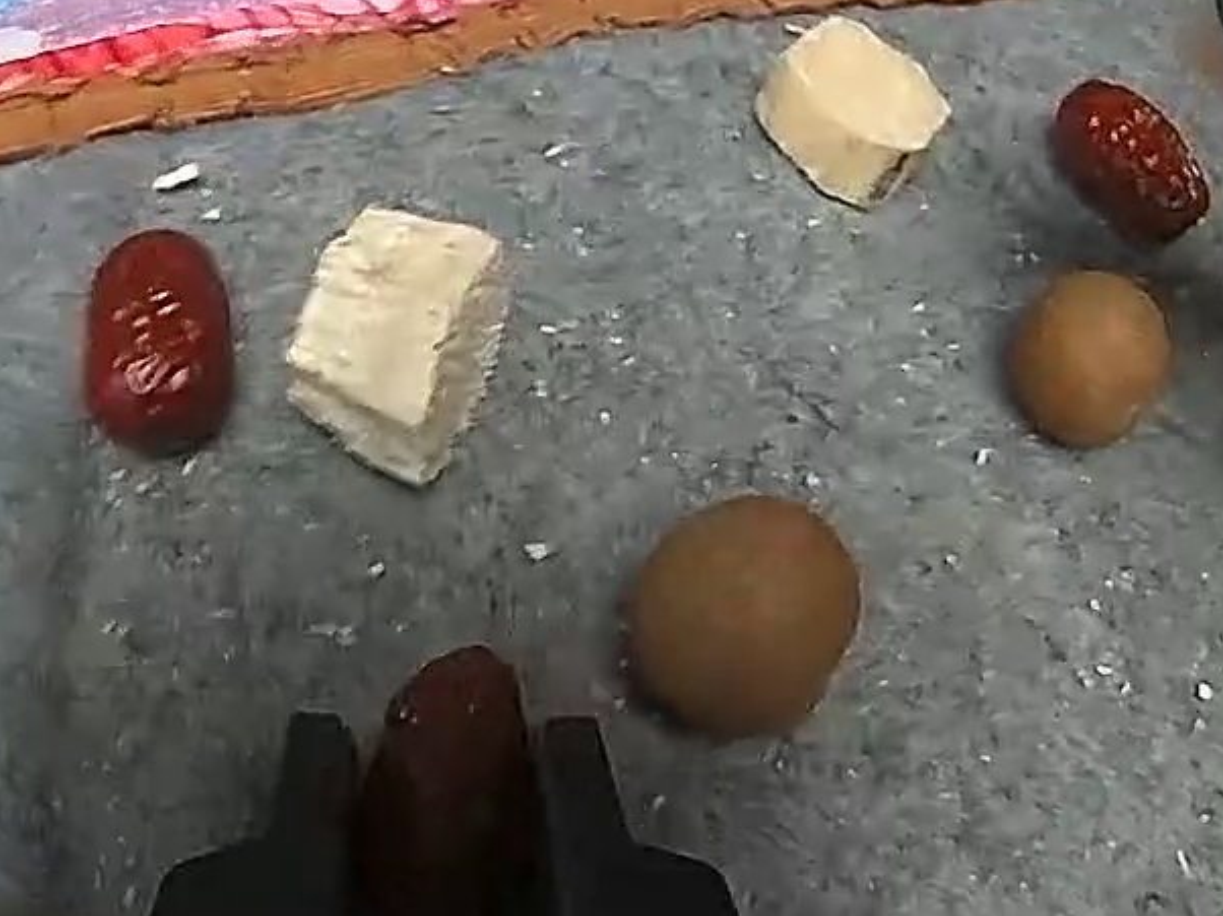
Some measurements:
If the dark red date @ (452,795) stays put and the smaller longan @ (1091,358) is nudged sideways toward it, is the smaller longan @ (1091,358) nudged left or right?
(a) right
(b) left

b

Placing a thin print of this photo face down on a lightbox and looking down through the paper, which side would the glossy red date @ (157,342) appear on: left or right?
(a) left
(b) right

b

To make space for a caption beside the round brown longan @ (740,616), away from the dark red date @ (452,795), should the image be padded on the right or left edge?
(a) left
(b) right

b

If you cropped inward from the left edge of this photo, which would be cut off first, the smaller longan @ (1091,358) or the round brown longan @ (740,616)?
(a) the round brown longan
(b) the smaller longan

a

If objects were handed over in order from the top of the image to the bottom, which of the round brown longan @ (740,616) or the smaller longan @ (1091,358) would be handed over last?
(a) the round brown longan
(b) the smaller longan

a

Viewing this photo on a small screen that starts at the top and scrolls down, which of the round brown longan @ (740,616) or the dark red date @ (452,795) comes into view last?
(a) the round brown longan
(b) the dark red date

b

